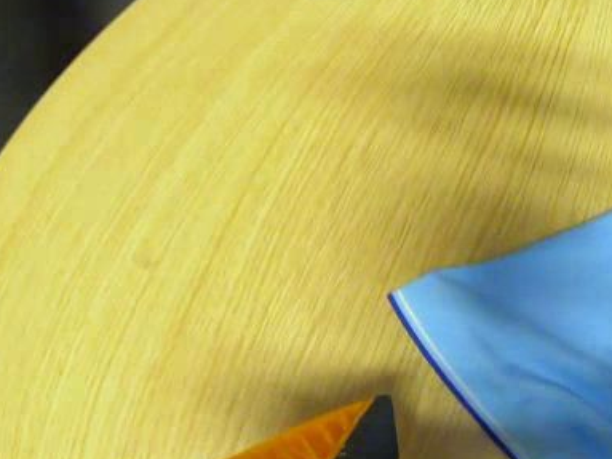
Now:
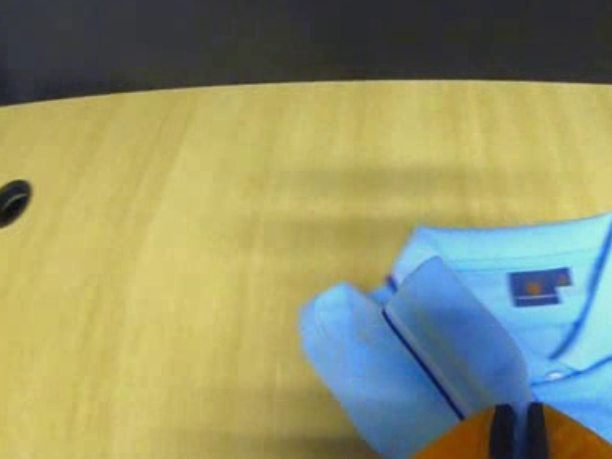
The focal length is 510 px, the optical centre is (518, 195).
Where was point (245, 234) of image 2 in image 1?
out of view
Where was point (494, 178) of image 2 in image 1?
out of view
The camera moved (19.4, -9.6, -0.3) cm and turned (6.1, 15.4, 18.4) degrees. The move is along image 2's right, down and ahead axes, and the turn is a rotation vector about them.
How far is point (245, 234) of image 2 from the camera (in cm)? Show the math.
Same point in image 1: out of view, so can't triangulate
Depth ~ 31.9 cm
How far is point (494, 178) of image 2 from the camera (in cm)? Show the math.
Same point in image 1: out of view, so can't triangulate
Depth ~ 38.3 cm
